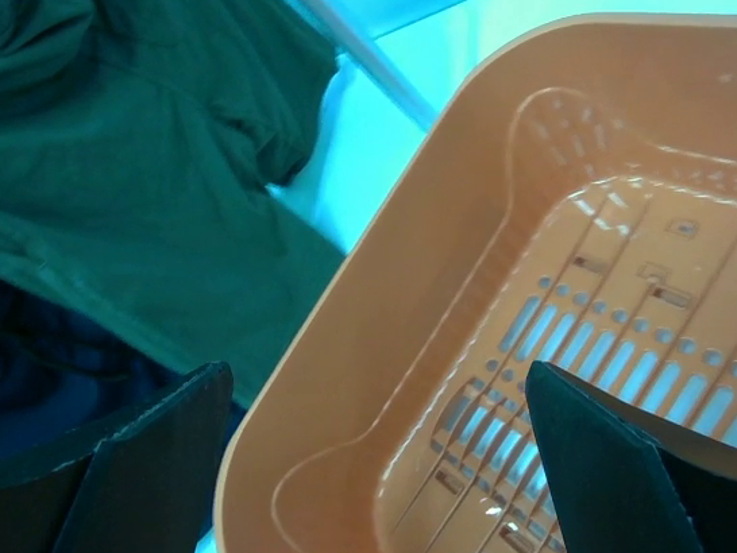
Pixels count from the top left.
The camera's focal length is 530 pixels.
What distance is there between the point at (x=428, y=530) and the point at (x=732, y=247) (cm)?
Approx. 28.8 centimeters.

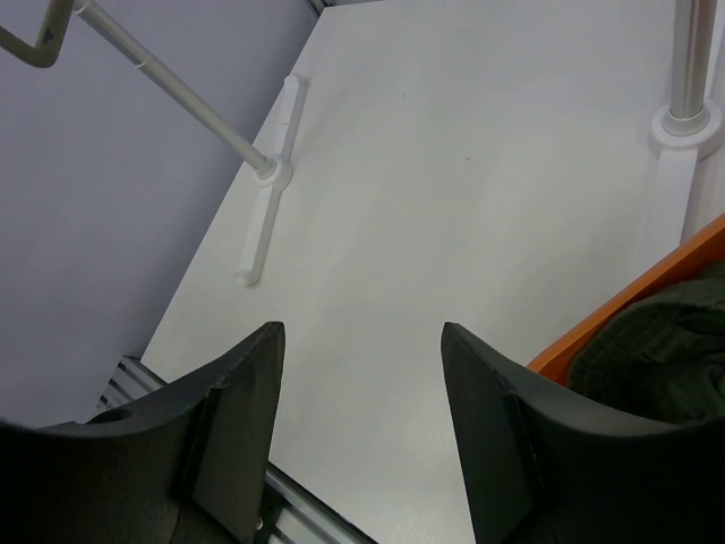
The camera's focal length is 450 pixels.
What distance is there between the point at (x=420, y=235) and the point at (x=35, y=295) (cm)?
Approx. 53.3 centimeters.

